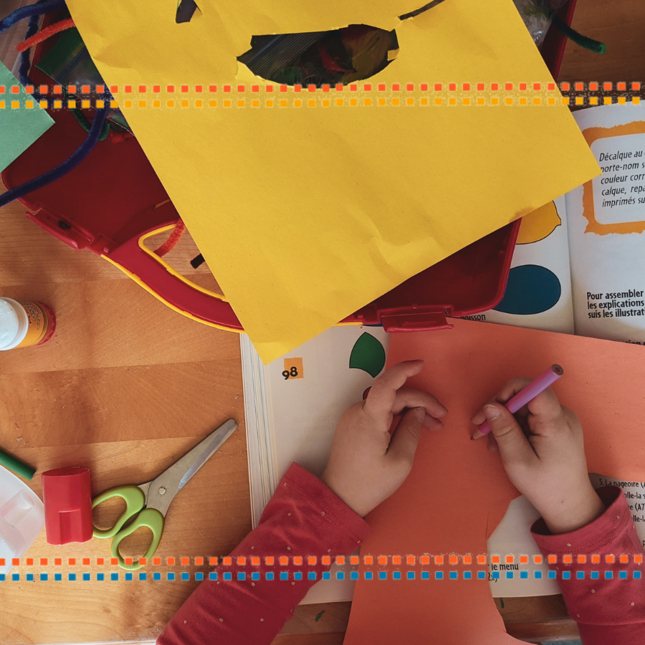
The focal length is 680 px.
What's the distance between the scissors @ 158,495 and the red pencil sharpener @ 67,504? In millimeters, please. Roughly is fine. Digits only. 61
How far does the surface at 318,502 sit from the surface at 400,224? In millimeters, please. Roughly is fine. Digits only. 212
Figure out the depth difference between the surface at 318,502 and the closer surface at 203,51
In millimeters, please. Roughly is fine. Digits only. 111
